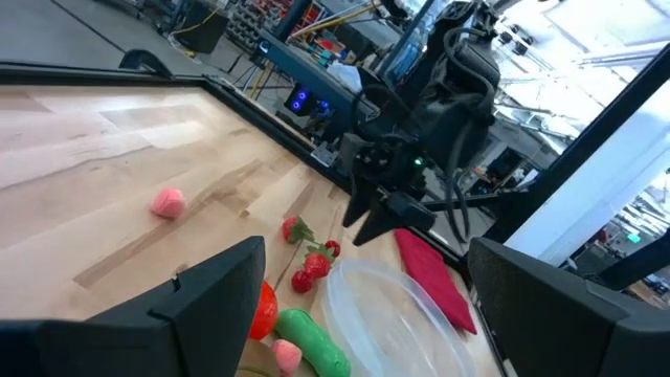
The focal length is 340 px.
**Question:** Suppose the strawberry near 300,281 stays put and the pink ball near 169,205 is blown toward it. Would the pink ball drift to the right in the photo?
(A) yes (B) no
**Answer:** (A) yes

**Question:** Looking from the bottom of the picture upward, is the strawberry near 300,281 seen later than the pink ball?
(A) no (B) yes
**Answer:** (A) no

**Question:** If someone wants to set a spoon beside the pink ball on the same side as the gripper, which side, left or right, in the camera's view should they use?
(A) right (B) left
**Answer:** (A) right

